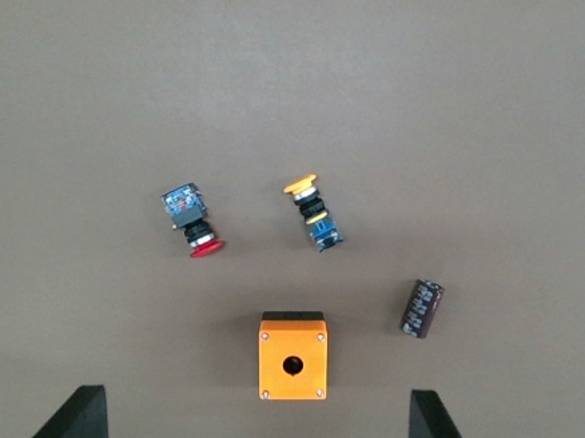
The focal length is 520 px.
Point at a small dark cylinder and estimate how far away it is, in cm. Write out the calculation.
Pixel: (424, 307)
Edges: (410, 336), (431, 281)
Span in the image = sqrt((431 - 410)^2 + (336 - 281)^2) = 59 px
True span ≈ 6.7 cm
Depth = focal length * true span / span in the image = 520 * 6.7 / 59 = 59.1 cm
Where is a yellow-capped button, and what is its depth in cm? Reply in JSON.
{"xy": [315, 212], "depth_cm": 55.7}
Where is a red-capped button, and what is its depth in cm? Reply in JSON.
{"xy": [191, 221], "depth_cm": 55.7}
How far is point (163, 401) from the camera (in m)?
0.617
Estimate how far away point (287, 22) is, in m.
0.555
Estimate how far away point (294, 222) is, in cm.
58.7
